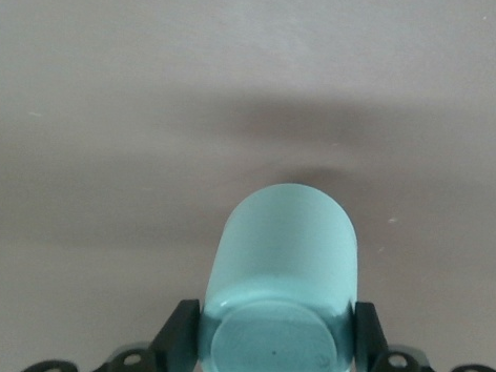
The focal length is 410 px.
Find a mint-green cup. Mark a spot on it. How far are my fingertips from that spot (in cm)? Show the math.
Where the fingertips would meet: pixel (279, 322), depth ≈ 16.4 cm
Mint-green cup: pixel (281, 295), depth ≈ 13.6 cm
Ahead = object depth - fingertip depth = 13.6 - 16.4 = -2.8 cm
Right of the fingertips ≈ 0.2 cm
Down from the fingertips ≈ -1.9 cm
Total distance = sqrt(ahead^2 + right^2 + down^2) = sqrt((-2.8)^2 + 0.2^2 + (-1.9)^2) = 3.4 cm
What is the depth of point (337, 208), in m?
0.205
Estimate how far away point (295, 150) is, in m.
0.307
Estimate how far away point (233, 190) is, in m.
0.315
